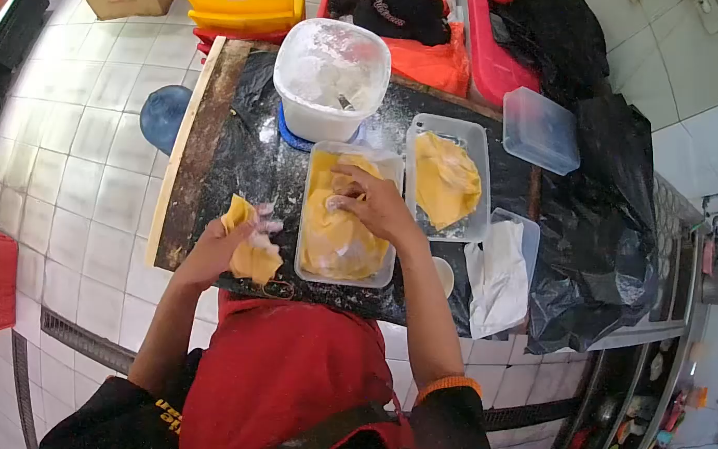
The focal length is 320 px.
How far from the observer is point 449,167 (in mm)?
608

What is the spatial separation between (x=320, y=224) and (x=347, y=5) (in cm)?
68.8

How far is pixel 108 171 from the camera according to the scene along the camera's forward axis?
47.49 inches

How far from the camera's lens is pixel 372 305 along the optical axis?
0.586 m

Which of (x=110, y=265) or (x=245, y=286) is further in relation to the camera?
(x=110, y=265)

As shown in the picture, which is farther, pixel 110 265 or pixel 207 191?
pixel 110 265

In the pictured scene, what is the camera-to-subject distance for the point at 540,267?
67.6 centimetres

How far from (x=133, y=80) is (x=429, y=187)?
1596 millimetres

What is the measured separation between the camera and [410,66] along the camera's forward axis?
69.2 cm

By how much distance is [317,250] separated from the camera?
0.535 m

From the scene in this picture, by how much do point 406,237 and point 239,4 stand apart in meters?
0.694

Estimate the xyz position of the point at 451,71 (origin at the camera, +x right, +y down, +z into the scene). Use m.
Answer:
(0.248, -0.382, 0.730)

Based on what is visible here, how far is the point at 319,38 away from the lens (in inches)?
18.18

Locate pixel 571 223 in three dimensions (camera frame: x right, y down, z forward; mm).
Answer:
(533, 8, 669)

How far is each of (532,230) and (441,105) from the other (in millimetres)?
356

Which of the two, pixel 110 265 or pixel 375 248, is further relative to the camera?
pixel 110 265

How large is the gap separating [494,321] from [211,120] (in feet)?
2.369

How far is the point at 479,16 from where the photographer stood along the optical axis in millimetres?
709

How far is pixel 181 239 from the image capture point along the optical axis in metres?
0.524

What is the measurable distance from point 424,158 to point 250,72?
39.5cm

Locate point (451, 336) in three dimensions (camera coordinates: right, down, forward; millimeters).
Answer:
(136, 160, 426)
